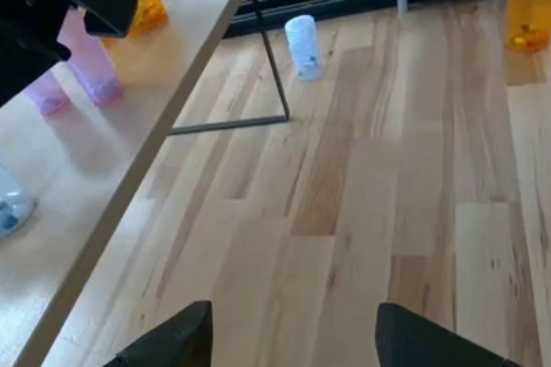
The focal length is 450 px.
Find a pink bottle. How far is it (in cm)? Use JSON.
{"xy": [90, 65], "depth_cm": 27.6}
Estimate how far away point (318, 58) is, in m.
0.51
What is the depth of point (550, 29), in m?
0.41
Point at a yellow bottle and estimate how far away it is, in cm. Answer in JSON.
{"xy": [526, 21], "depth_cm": 41.2}
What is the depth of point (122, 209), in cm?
22.5
